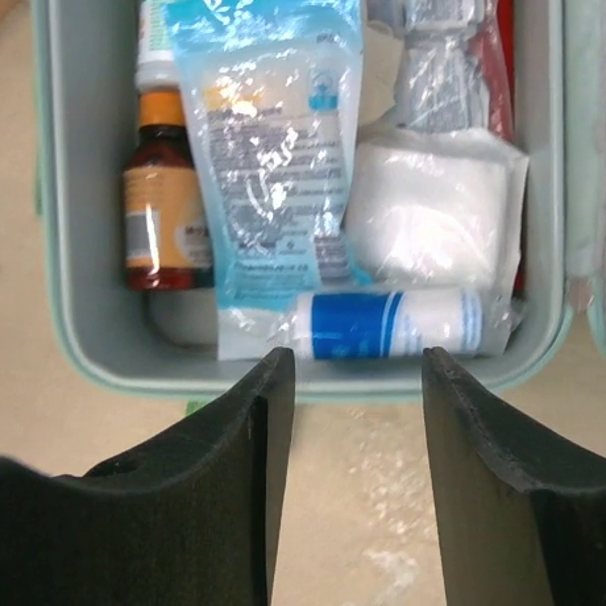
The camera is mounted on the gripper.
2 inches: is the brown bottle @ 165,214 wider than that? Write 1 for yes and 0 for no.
0
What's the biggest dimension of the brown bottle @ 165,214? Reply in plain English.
Maybe 3.9 inches.
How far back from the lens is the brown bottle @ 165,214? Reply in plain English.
The camera is 10.9 inches from the brown bottle @ 165,214.
